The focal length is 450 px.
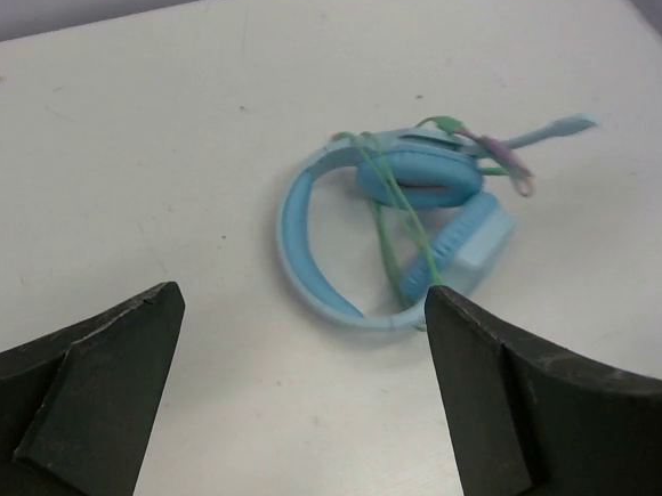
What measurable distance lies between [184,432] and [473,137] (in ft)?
1.202

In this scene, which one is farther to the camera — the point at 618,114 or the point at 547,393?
the point at 618,114

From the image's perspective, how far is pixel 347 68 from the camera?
0.579 metres

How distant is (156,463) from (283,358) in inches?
5.27

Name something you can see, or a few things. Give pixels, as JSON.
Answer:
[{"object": "pale-green cable", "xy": [385, 246]}]

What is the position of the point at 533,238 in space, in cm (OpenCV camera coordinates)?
(23.0, -1.0, 51.4)

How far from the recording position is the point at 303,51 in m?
0.579

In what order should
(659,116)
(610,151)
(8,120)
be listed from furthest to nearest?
(659,116) > (610,151) > (8,120)

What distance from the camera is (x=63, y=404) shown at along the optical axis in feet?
0.271

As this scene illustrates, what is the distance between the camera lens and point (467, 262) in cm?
36.9

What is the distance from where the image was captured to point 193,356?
0.400 metres

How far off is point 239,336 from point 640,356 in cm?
41.4

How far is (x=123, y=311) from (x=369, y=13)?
2.087ft

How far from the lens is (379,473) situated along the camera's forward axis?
0.385 metres

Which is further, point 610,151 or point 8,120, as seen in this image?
point 610,151

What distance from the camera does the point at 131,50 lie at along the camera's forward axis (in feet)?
1.757

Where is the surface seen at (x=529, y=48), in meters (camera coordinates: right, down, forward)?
(0.289, -0.292, 0.656)

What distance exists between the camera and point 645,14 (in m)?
0.699
